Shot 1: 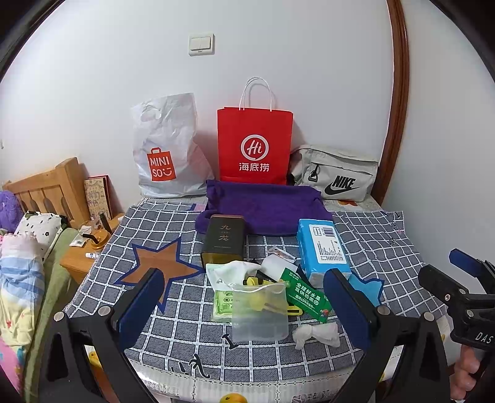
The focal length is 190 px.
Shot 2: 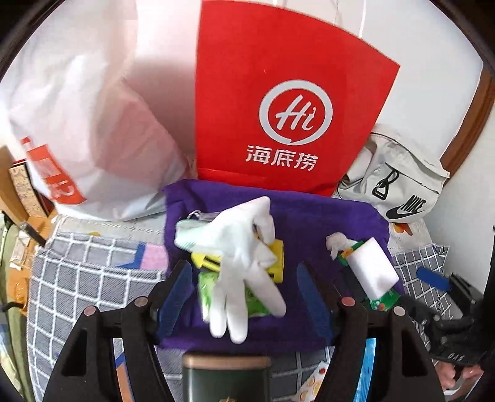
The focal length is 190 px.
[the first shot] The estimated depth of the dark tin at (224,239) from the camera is 368 millimeters.
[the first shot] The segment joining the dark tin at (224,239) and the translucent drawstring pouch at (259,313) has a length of 161 millimeters.
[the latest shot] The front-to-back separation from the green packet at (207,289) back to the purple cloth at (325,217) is 114 millimeters.
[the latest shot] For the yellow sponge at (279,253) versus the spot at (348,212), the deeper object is the spot at (348,212).
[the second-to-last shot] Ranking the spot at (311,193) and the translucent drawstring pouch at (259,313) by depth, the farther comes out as the spot at (311,193).
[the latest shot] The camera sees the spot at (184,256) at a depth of 202 millimeters.
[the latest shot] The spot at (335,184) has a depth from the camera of 281 millimeters.
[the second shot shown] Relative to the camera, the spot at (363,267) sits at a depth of 218 millimeters.
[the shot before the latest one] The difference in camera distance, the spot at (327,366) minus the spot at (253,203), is -372 millimeters.
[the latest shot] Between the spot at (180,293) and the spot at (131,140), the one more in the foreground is the spot at (180,293).
